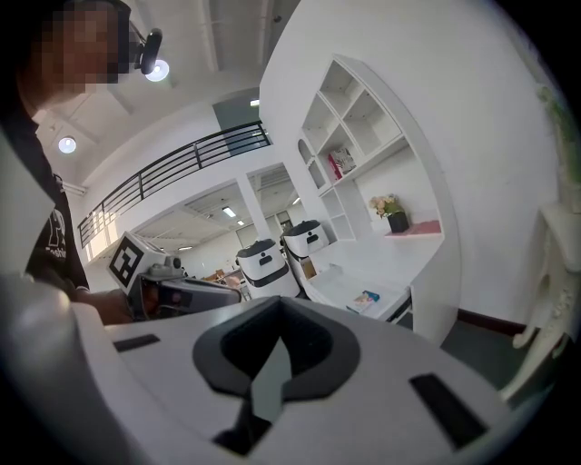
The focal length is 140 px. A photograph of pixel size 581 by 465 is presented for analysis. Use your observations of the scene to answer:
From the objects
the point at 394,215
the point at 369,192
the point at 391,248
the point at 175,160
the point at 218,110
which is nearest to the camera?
the point at 391,248

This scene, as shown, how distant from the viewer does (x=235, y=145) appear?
104.09 inches

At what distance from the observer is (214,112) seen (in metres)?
2.69

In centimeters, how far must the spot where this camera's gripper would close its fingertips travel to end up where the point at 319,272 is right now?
123.8

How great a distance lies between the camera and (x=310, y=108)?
2.853ft

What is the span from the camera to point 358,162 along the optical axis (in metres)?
1.01

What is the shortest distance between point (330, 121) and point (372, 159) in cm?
68.3

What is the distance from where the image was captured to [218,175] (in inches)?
92.01

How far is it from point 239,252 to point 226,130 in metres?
2.83

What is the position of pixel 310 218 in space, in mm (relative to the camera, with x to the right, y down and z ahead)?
(460, -233, 2426)

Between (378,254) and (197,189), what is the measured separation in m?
2.81

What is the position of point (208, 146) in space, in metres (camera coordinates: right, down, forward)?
(-1.659, -1.855, 2.507)

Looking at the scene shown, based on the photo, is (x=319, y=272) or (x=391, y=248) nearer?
(x=391, y=248)

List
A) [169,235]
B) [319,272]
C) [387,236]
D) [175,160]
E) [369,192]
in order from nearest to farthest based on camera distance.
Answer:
[387,236]
[369,192]
[319,272]
[175,160]
[169,235]

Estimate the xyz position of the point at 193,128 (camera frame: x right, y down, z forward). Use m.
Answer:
(-2.197, -2.504, 2.515)

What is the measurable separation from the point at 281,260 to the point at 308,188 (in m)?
1.14

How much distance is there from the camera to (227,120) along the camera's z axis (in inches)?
114.27

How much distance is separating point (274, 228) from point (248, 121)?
3853mm

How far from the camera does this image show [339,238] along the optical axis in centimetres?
134.9

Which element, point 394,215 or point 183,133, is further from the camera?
point 183,133

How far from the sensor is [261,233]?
2.39 meters

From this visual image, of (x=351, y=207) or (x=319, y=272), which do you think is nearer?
(x=351, y=207)

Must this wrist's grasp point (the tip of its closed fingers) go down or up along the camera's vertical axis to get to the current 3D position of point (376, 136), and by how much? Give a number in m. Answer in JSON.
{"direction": "up", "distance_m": 0.705}

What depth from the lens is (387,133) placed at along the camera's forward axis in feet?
2.15

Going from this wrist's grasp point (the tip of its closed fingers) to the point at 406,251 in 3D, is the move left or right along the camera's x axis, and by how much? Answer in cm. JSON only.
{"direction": "right", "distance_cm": 59.4}

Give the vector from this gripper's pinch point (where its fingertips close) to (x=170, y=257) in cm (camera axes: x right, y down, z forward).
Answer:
(-17.8, -1.1, 7.7)

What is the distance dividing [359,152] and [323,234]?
46.88 inches
